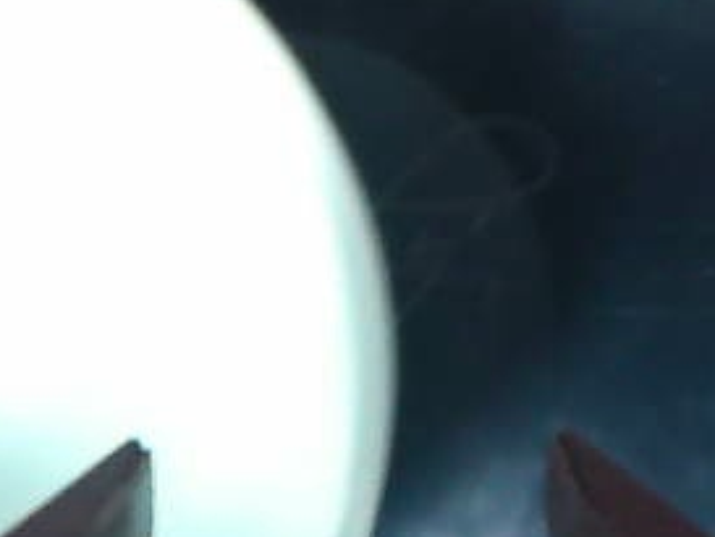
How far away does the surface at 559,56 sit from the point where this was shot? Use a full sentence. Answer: In this image, the depth of the surface at 559,56 is roughly 168 millimetres.
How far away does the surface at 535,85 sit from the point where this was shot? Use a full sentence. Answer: In this image, the depth of the surface at 535,85 is roughly 169 millimetres.
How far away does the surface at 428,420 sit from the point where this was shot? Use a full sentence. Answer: In this image, the depth of the surface at 428,420 is roughly 173 millimetres.
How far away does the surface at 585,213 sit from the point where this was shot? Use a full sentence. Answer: In this image, the depth of the surface at 585,213 is roughly 167 millimetres.
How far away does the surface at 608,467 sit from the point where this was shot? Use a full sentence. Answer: In this image, the depth of the surface at 608,467 is roughly 114 millimetres.
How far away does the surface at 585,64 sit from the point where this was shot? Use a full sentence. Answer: In this image, the depth of the surface at 585,64 is roughly 167 millimetres.
